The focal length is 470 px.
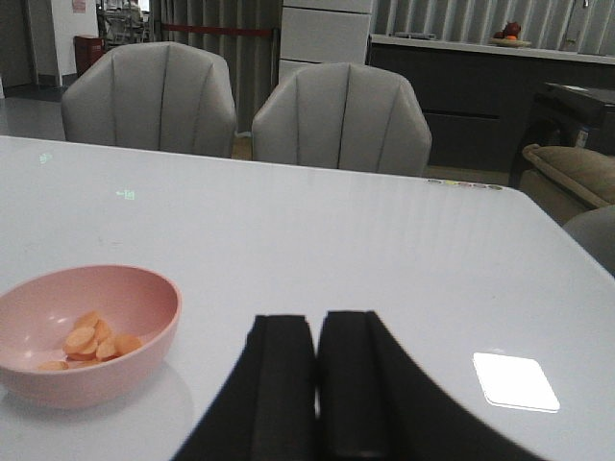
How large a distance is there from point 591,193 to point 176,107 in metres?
1.162

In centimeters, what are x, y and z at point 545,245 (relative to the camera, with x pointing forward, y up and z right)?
(66.4, -3.6, 33.5)

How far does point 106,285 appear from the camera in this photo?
39.9 centimetres

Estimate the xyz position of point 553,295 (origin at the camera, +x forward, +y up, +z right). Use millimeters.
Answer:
(539, -86, 280)

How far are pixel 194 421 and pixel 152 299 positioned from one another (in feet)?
0.357

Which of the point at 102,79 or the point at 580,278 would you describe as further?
the point at 102,79

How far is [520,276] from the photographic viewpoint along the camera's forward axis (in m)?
0.574

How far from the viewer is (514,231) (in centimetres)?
69.8

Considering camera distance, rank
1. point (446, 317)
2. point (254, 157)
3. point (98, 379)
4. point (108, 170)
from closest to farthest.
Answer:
1. point (98, 379)
2. point (446, 317)
3. point (108, 170)
4. point (254, 157)

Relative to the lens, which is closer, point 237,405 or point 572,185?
point 237,405

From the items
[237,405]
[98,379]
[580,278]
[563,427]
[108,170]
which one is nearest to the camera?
[237,405]

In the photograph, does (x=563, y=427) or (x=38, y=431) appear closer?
(x=38, y=431)

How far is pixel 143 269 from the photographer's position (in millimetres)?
397

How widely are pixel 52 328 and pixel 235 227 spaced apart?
0.291 metres

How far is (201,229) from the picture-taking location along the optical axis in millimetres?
621

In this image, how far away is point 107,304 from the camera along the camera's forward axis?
1.310 feet

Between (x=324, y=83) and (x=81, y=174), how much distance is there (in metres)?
0.752

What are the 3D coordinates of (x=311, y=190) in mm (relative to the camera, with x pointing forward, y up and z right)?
(794, 49, 12)

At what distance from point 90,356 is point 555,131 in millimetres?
1893

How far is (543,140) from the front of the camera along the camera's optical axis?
189.7 centimetres

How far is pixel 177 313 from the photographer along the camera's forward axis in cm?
34.1

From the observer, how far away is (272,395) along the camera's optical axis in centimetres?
8.8

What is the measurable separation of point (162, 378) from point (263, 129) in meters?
0.944
